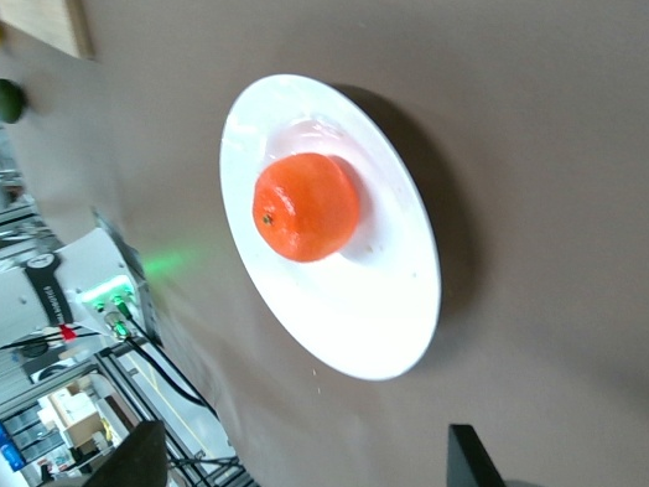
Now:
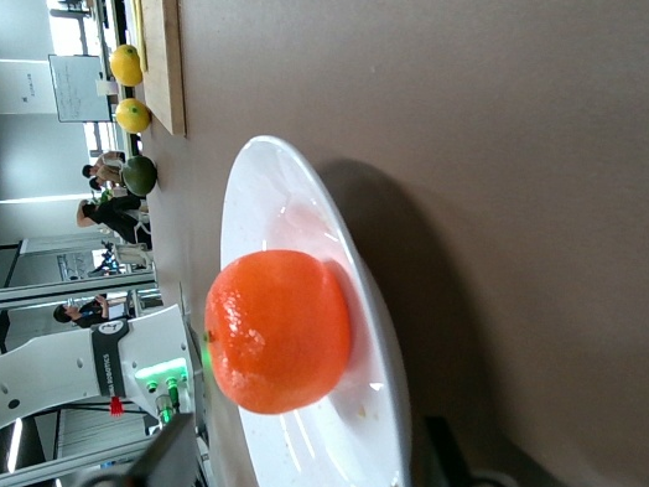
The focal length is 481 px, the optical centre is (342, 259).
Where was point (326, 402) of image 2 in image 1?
[331, 253]
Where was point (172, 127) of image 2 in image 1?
[76, 49]
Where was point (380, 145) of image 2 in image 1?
[368, 76]
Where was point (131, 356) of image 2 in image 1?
[73, 283]
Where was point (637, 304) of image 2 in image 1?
[531, 151]
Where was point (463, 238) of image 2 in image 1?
[437, 130]
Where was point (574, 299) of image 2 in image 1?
[502, 154]
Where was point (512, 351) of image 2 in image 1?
[470, 186]
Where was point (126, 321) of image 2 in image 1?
[54, 252]
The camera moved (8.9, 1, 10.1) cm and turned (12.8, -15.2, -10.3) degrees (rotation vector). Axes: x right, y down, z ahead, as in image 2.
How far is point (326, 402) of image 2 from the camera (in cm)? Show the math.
Same point in image 1: (331, 253)
Lens distortion: small
Corrected for the turn = (331, 253) rotated by (-12.8, 15.2, 10.3) degrees = (453, 373)
Shift in x = 453 - 326 = 127 px
Pixels from centre = 453 - 342 = 111 px
Depth = (focal length * move right - pixels from centre * move ahead) / shift = (481 * 8.9 - 111 * 10.1) / 127 = (4280.9 - 1121.1) / 127 = 3159.8 / 127 = 24.9 cm
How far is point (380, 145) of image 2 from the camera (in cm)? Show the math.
Same point in image 1: (368, 76)
Lens distortion: small
Corrected for the turn = (368, 76) rotated by (-12.8, 15.2, 10.3) degrees = (519, 203)
Shift in x = 519 - 380 = 139 px
Pixels from centre = 519 - 342 = 177 px
Depth = (focal length * move right - pixels from centre * move ahead) / shift = (481 * 8.9 - 177 * 10.1) / 139 = (4280.9 - 1787.7) / 139 = 2493.2 / 139 = 17.9 cm
